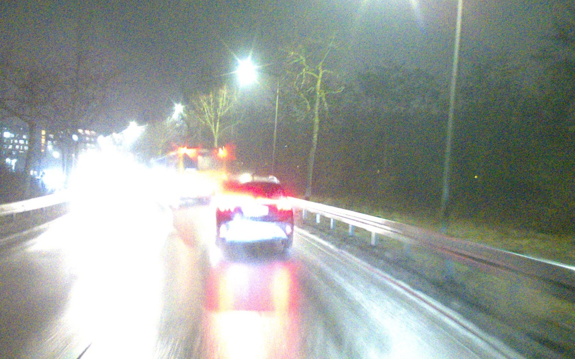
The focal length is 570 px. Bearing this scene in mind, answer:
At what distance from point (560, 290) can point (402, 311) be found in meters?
1.96

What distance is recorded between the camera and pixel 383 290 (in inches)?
323

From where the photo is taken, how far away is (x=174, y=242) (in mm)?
13973

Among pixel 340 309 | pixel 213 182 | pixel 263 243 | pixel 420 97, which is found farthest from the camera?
pixel 420 97

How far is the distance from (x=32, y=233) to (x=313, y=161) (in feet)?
37.1

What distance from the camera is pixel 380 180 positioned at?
40.1 meters

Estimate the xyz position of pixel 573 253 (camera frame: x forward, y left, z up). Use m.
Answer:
(14.41, -7.11, -1.74)

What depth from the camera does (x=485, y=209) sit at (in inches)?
1077

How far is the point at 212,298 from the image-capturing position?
749cm

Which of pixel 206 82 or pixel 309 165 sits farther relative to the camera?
pixel 206 82

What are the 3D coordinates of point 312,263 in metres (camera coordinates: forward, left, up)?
(10.97, -0.46, -1.53)

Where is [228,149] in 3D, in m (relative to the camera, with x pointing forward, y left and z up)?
(30.56, 3.17, 1.52)

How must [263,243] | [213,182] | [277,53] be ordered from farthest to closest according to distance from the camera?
1. [213,182]
2. [277,53]
3. [263,243]

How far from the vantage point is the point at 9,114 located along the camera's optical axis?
22.0m

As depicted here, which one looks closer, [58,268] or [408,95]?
[58,268]

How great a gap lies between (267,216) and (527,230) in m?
12.5

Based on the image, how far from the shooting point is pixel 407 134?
46.9 meters

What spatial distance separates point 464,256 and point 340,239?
6407mm

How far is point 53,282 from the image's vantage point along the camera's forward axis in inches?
343

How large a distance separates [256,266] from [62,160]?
78.5 ft

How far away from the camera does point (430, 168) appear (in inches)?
1458

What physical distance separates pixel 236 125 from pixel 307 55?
24354mm

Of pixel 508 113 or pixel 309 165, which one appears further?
pixel 508 113
